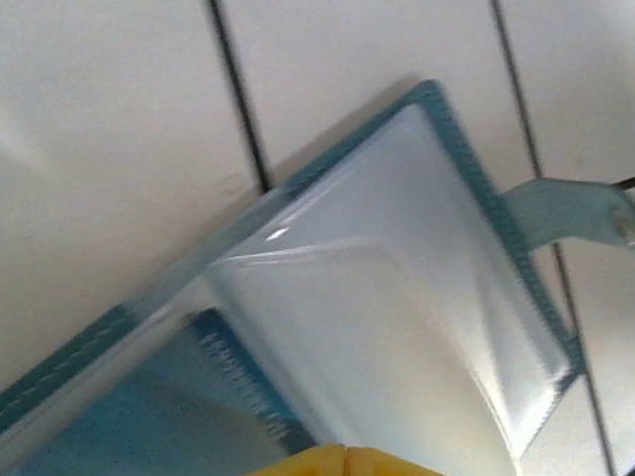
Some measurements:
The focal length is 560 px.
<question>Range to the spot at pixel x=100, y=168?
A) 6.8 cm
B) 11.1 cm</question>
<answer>B</answer>
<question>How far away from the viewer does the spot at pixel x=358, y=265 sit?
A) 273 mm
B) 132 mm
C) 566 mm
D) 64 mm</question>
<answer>B</answer>
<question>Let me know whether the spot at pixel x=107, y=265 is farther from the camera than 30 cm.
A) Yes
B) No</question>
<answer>B</answer>
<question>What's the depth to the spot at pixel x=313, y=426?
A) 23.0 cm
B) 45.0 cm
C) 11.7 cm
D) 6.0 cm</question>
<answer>C</answer>
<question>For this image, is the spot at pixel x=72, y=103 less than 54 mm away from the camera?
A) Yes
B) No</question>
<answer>B</answer>
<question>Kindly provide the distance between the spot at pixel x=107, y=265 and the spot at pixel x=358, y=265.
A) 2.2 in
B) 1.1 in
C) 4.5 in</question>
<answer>A</answer>
